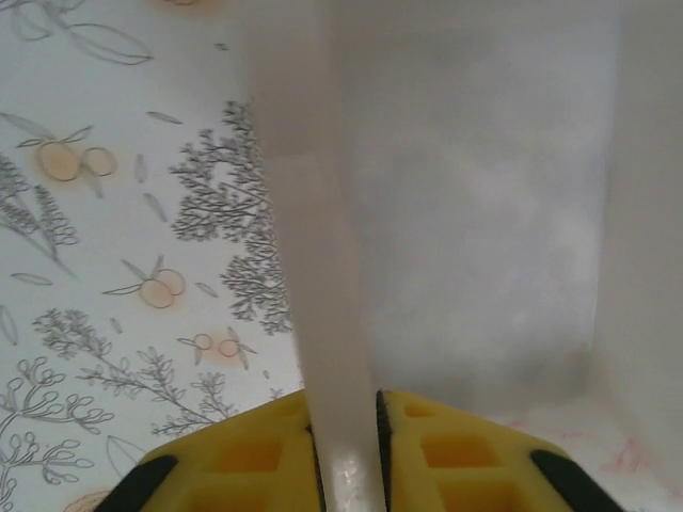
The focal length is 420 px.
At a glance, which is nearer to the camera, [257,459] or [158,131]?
[257,459]

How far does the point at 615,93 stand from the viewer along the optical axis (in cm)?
13.6

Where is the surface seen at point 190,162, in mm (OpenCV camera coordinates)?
(-47, -28, 125)

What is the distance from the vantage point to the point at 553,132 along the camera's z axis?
13.7 centimetres

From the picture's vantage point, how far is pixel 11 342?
0.442 feet

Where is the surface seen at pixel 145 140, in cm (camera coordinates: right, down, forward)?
(-5.9, -3.4, 12.1)

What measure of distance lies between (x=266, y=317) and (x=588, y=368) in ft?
0.434

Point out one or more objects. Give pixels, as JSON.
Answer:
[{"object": "white bin", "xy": [310, 213]}]

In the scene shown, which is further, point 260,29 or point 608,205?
point 608,205

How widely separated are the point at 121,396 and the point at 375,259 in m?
0.102

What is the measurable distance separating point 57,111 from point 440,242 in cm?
12.3

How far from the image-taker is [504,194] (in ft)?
0.466

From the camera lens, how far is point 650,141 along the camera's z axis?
13.6 cm

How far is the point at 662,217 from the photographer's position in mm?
139

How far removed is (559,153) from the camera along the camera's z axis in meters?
0.140

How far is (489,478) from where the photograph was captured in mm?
57

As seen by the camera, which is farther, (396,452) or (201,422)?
(201,422)

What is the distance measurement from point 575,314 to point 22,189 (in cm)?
19.4
